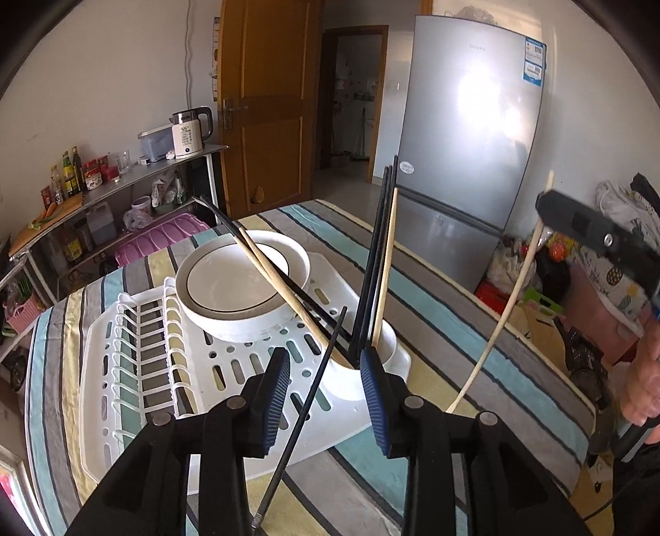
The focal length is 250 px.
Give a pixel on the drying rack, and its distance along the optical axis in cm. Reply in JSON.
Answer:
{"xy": [136, 363], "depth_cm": 23.6}

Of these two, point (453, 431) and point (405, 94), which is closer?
point (453, 431)

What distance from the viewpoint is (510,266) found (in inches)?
36.83

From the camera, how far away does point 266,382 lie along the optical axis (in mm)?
91

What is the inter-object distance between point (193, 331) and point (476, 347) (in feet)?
1.241

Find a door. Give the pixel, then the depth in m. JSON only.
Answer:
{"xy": [264, 99], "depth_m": 1.161}

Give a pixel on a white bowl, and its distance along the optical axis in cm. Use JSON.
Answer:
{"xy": [243, 285], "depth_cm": 29.4}

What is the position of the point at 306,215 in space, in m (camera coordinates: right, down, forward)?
(-0.046, -0.159, 0.536)

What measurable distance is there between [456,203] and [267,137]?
1178mm

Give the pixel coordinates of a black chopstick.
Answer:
(307,402)

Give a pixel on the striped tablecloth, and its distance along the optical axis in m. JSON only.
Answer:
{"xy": [433, 305], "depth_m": 0.358}

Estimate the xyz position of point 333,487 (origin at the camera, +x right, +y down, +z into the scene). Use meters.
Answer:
(0.006, 0.178, 0.177)

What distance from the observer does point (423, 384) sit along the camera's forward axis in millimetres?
262

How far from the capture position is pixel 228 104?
101.1 centimetres

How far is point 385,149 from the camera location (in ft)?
8.368

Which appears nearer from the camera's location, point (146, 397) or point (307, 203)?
point (146, 397)

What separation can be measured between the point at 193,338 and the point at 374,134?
9.745ft

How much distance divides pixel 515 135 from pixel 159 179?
5.235 feet

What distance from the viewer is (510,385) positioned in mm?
254

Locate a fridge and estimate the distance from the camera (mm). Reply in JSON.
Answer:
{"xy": [470, 136], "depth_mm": 653}

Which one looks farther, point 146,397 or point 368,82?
point 368,82

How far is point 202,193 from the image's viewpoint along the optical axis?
4.323 feet

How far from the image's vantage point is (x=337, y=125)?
2.971 metres
